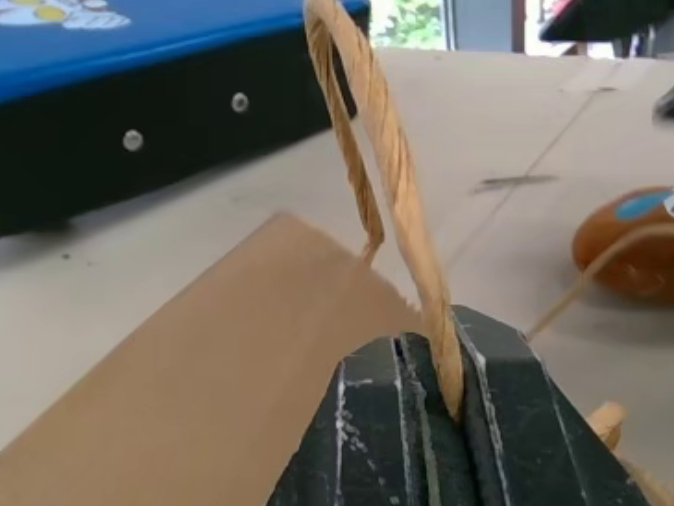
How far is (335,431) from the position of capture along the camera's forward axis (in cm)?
6.6

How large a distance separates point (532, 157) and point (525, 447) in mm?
476

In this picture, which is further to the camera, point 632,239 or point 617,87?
point 617,87

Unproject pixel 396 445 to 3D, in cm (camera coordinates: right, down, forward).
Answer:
(0.5, 1.7, 6.4)

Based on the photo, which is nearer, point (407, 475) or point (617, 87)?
point (407, 475)

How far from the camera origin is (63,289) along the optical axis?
44.9cm

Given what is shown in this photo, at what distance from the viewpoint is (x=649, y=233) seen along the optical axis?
332 millimetres

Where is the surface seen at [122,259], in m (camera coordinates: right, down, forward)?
(-0.135, 0.004, 0.469)

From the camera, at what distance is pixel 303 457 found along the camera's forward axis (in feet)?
0.22

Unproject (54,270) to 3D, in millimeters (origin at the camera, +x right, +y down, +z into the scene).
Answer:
(-179, 11, 470)

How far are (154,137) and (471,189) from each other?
0.21 m

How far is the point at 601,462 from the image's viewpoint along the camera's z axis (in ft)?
0.20

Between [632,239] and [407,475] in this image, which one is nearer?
[407,475]

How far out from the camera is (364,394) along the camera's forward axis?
0.231ft

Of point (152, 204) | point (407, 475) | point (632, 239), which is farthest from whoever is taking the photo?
point (152, 204)

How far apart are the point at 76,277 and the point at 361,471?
0.43 meters

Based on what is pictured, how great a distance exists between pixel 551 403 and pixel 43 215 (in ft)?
1.47

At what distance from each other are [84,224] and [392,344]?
48.0cm

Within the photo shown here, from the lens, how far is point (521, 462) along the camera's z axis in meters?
0.06

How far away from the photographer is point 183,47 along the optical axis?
0.48 meters

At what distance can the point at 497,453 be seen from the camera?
0.06m

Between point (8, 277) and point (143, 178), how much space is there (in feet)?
0.35

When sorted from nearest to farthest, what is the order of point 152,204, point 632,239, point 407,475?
point 407,475
point 632,239
point 152,204
